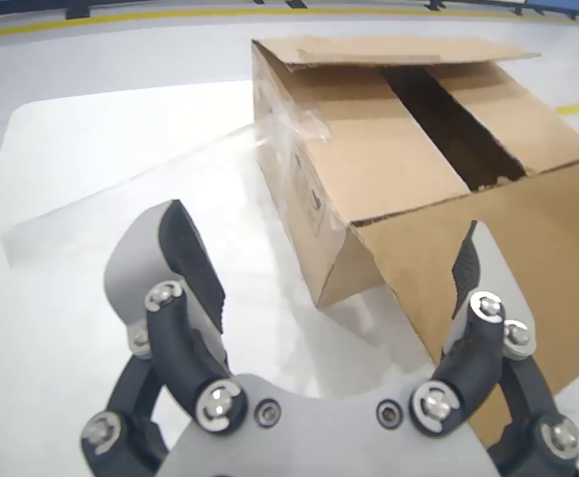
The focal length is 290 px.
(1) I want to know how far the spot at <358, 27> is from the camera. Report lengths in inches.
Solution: about 79.1 inches
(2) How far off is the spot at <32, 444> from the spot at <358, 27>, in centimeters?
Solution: about 261.2 centimeters
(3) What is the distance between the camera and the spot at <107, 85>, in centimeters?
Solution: about 147.3 centimeters
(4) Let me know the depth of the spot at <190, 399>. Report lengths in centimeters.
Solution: about 6.9 centimeters
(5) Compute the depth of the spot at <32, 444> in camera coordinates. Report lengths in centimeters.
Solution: about 25.2 centimeters
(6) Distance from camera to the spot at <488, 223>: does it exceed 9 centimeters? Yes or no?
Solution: yes
